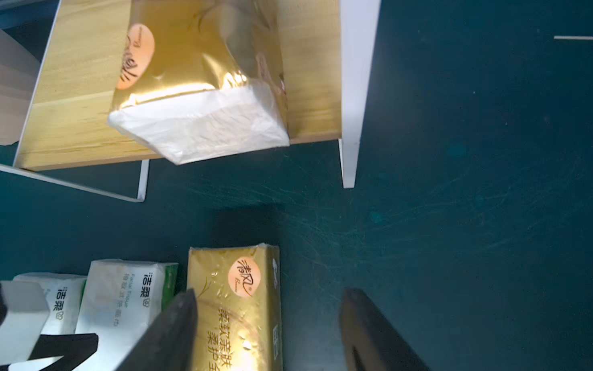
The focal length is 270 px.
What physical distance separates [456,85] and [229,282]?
345 mm

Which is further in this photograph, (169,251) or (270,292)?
(169,251)

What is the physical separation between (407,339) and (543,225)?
0.175 meters

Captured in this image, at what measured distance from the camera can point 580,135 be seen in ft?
1.077

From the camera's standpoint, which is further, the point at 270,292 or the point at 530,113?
the point at 530,113

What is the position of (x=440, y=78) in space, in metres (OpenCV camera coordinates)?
(0.180, -0.128, 0.359)

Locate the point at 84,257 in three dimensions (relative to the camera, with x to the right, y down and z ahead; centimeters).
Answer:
(-29.8, 9.5, 35.4)

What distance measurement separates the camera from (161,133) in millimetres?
139

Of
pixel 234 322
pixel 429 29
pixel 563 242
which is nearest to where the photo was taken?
pixel 234 322

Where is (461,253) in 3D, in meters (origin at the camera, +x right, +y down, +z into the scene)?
(0.169, 0.065, 0.315)

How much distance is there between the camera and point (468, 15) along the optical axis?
1.227ft

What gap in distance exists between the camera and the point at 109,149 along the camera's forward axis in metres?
0.200

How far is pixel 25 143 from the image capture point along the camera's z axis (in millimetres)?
210

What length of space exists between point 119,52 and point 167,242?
22.3 centimetres

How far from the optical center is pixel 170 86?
11.3cm

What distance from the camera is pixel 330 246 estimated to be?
32.9cm

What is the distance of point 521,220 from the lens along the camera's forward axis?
0.316 meters

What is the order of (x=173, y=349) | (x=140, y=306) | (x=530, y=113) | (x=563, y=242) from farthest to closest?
(x=530, y=113) → (x=563, y=242) → (x=140, y=306) → (x=173, y=349)

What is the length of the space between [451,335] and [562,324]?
0.309 ft

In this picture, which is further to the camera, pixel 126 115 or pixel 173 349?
pixel 126 115

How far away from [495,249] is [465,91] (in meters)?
0.173

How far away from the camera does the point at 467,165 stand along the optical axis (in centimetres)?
33.3

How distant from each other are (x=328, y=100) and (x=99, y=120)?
190mm
